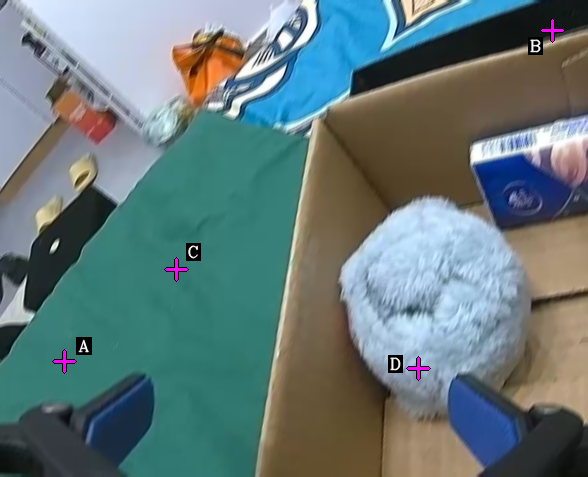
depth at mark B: 29.3 cm
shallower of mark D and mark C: mark D
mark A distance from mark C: 15.5 cm
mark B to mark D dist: 26.3 cm
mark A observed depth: 43.4 cm
